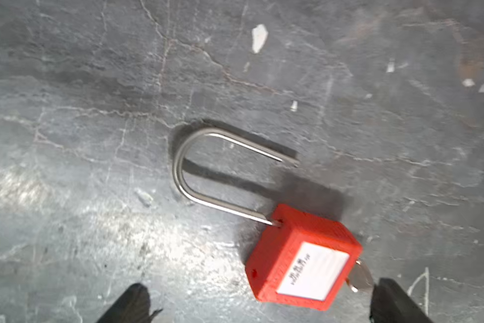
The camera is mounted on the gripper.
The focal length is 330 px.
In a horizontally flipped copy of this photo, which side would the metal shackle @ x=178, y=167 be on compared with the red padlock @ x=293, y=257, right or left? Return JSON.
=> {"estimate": "right"}
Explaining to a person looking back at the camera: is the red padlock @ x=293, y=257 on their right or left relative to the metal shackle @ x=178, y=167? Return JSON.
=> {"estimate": "left"}
